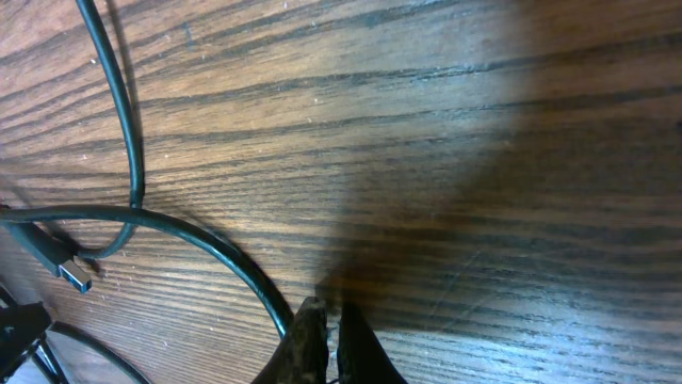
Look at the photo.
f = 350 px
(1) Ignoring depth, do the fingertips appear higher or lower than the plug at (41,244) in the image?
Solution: Lower
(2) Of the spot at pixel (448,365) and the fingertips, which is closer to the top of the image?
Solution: The fingertips
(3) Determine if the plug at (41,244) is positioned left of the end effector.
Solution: Yep
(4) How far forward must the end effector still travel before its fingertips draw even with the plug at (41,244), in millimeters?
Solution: 52
